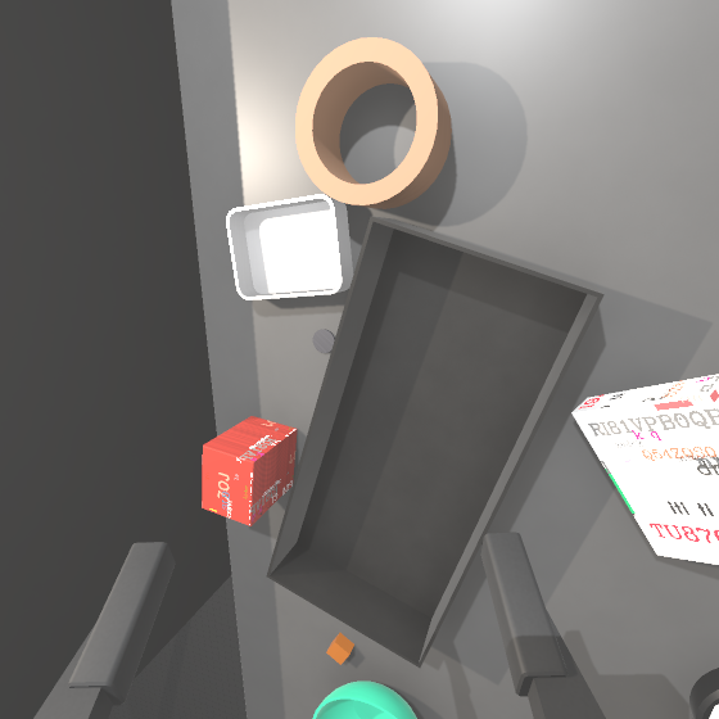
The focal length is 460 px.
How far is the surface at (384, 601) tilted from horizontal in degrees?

approx. 89 degrees

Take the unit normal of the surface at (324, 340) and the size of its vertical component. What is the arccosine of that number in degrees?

approx. 0 degrees

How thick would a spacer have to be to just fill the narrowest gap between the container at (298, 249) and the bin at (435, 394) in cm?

approx. 1.9 centimetres

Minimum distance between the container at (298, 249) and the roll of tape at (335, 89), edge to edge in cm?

approx. 0.5 centimetres

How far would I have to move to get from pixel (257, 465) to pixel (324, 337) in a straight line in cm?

approx. 12.5 centimetres

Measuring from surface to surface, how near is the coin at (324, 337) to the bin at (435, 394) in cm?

approx. 1.8 centimetres

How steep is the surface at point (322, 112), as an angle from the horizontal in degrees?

approx. 90 degrees

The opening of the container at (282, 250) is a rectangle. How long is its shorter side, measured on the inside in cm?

approx. 7.2 centimetres

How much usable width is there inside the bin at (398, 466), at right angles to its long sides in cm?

approx. 15.2 centimetres

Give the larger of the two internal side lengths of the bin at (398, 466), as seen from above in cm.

approx. 33.4 centimetres

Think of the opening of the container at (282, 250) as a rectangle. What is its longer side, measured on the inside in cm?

approx. 9.6 centimetres

